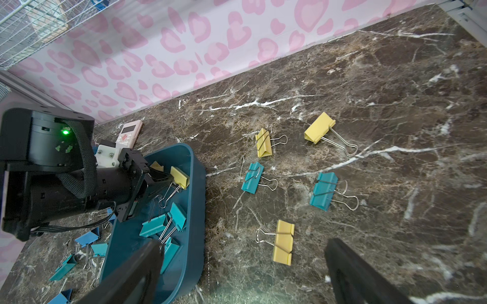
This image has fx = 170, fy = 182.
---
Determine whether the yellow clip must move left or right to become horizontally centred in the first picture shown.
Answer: left
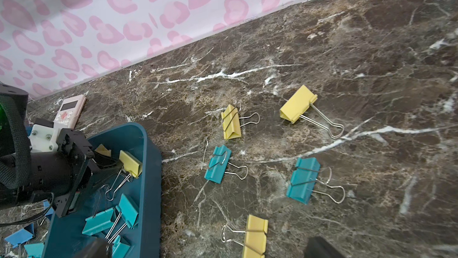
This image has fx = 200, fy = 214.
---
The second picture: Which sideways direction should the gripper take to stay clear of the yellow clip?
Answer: left
